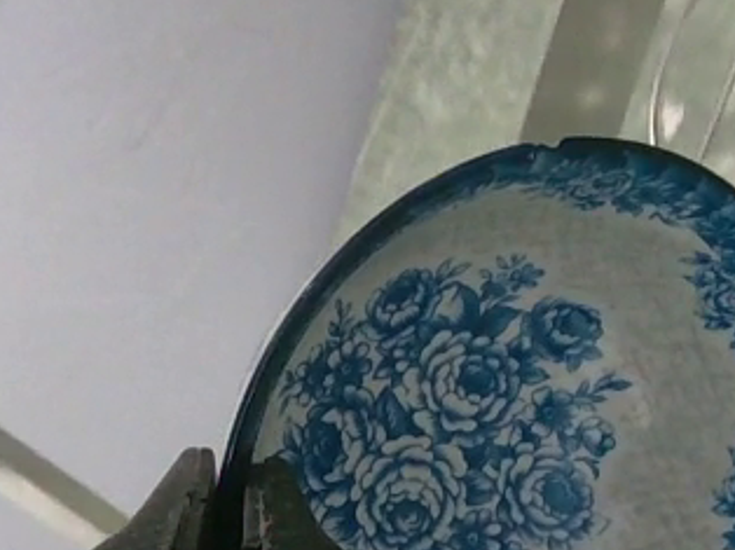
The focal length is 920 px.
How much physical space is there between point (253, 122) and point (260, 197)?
0.055m

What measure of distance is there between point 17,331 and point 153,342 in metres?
0.101

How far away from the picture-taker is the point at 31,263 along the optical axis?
0.647m

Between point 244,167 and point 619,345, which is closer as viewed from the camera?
point 619,345

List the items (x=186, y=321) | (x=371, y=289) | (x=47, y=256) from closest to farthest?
(x=371, y=289) < (x=47, y=256) < (x=186, y=321)

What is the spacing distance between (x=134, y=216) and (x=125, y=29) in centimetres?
12.8

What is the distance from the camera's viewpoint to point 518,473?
0.550 ft

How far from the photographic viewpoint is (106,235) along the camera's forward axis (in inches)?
25.77

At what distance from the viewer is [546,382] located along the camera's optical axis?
0.168m

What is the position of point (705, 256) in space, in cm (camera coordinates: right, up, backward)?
(5.9, 0.3, -16.9)

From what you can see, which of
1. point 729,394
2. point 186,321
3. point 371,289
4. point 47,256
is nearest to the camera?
point 371,289

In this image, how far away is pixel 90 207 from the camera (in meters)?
0.645

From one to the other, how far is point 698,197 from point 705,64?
17.8cm

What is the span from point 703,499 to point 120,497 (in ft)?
2.084

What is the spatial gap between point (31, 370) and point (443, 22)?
1.275ft

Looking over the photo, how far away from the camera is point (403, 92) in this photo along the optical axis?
1.931 feet

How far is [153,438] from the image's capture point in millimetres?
724

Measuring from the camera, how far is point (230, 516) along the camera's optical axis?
0.354 feet

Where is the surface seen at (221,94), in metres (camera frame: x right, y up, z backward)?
(-0.102, 0.124, -0.642)

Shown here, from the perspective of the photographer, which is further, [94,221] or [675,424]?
[94,221]

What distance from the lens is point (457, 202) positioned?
15.6 centimetres

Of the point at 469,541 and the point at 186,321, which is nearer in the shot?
the point at 469,541

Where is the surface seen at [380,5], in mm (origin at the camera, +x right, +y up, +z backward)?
(7, 182, -649)
